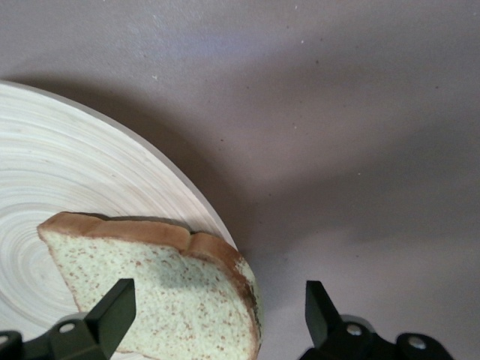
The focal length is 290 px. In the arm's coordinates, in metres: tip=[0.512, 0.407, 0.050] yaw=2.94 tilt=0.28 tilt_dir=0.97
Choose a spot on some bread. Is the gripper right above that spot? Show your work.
Bread: at (199, 307)
Where the gripper would land: (222, 286)
Offset right in the picture ≈ -0.013 m
Offset up in the picture ≈ -0.008 m
Picture right, in the arm's axes = (cos(yaw), sin(yaw)) = (cos(2.94), sin(2.94)) = (-0.980, 0.200)
Picture up, in the arm's axes = (-sin(yaw), cos(yaw)) = (-0.200, -0.980)
Move = offset right × picture right + offset up × picture up = -0.013 × (-0.980, 0.200) + (-0.008) × (-0.200, -0.980) = (0.014, 0.005) m
Target = tip + move = (0.512, 0.407) + (0.014, 0.005) = (0.526, 0.412) m
Distance to move = √(0.014² + 0.005²) = 0.015 m
Lined up (within 0.02 m)? 0.015 < 0.02, so yes
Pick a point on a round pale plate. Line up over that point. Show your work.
Round pale plate: at (69, 159)
Where the gripper would land: (222, 286)
Offset right in the picture ≈ -0.089 m
Offset up in the picture ≈ 0.069 m
Picture right, in the arm's axes = (cos(yaw), sin(yaw)) = (cos(2.94), sin(2.94)) = (-0.980, 0.200)
Picture up, in the arm's axes = (-sin(yaw), cos(yaw)) = (-0.200, -0.980)
Move = offset right × picture right + offset up × picture up = -0.089 × (-0.980, 0.200) + 0.069 × (-0.200, -0.980) = (0.073, -0.085) m
Target = tip + move = (0.512, 0.407) + (0.073, -0.085) = (0.585, 0.322) m
Distance to move = √(0.073² + (-0.085)²) = 0.112 m
Already lined up (within 0.02 m)? 0.112 ≥ 0.02, so no
